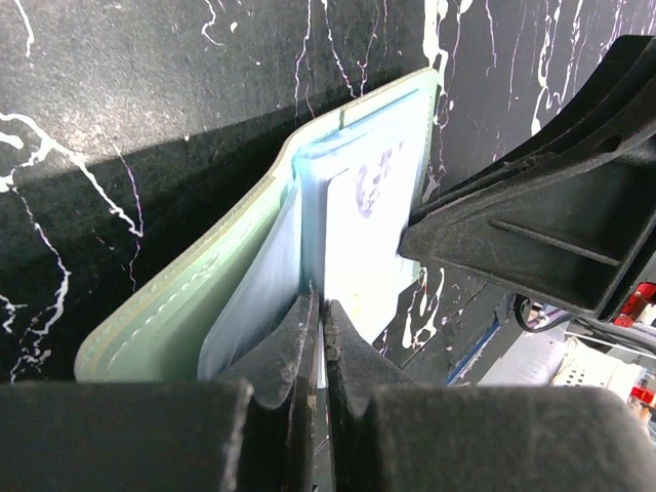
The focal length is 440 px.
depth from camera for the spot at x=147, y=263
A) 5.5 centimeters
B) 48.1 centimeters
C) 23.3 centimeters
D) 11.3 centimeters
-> D
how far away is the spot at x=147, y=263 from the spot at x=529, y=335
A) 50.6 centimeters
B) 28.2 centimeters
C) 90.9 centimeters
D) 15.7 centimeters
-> A
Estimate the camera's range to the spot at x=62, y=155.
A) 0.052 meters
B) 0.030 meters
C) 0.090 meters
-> C
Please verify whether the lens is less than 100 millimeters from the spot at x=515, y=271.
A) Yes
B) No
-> B
